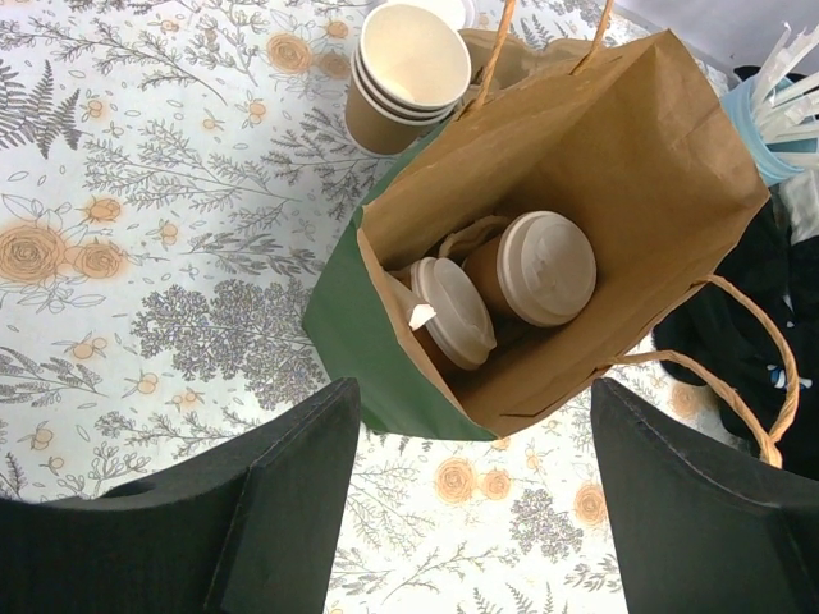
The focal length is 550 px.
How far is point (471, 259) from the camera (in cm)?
43.5
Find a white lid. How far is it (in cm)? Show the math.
Pixel: (458, 326)
Opposite edges: (426, 257), (479, 365)
Size in the image = √((479 - 426)² + (365 - 257)²) = 120 px
Real size ≈ 8.5 cm
Depth = focal length × real size / size in the image = 550 × 8.5 / 120 = 39.0 cm
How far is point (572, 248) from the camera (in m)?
0.417
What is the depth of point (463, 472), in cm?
49.0
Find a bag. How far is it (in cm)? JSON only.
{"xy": [602, 143], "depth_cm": 37.1}
